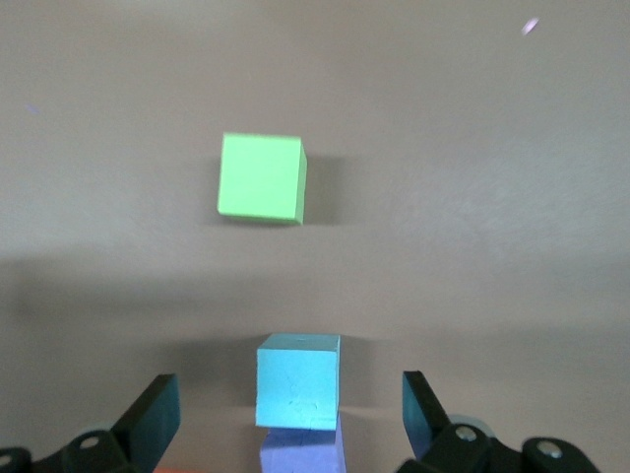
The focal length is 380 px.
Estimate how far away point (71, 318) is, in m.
0.364
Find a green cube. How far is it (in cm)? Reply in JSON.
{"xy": [263, 168], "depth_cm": 29.0}
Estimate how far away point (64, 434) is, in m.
0.363
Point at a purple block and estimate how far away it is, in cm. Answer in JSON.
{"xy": [289, 450], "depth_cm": 28.3}
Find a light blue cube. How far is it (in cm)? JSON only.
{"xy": [298, 364], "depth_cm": 28.3}
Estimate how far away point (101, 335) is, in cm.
36.1
